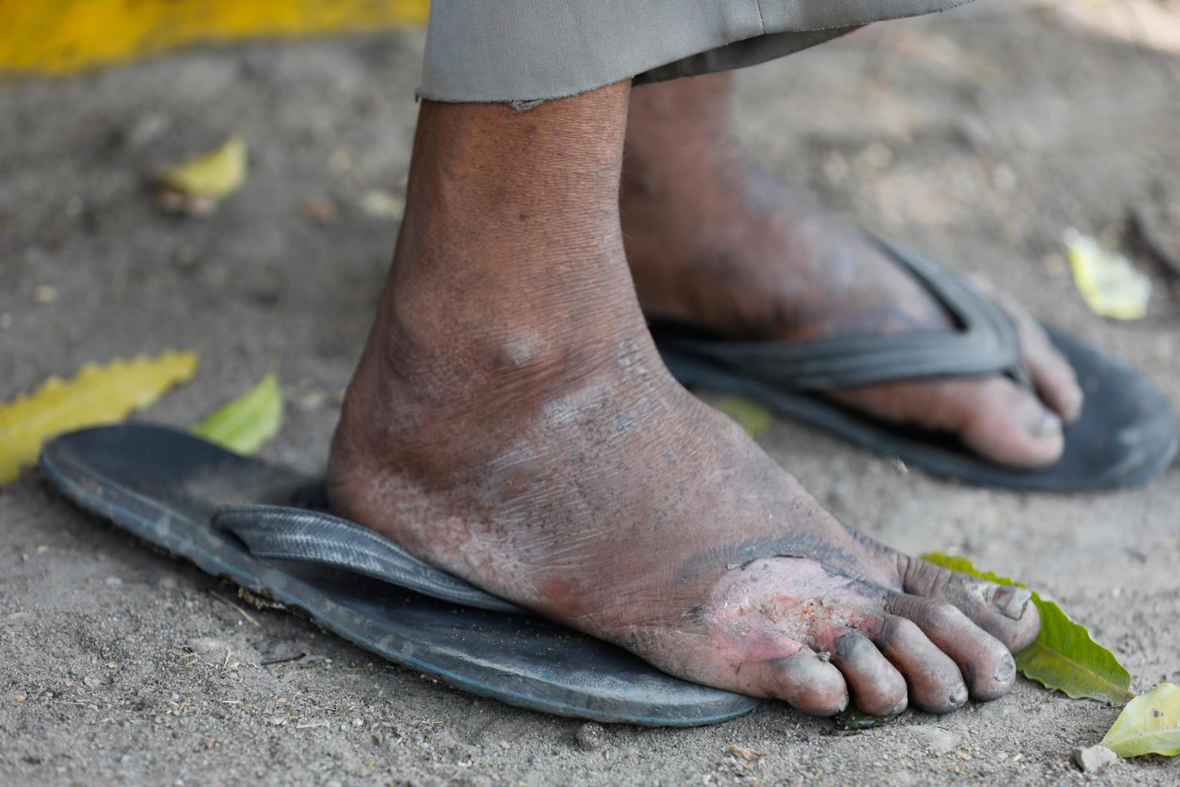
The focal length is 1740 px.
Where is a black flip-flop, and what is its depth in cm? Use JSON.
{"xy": [360, 578], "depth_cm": 60.0}
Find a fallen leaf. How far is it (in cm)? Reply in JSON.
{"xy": [1059, 647], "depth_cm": 58.1}
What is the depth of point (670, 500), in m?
0.582
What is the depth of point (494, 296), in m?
0.573
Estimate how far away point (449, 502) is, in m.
0.595
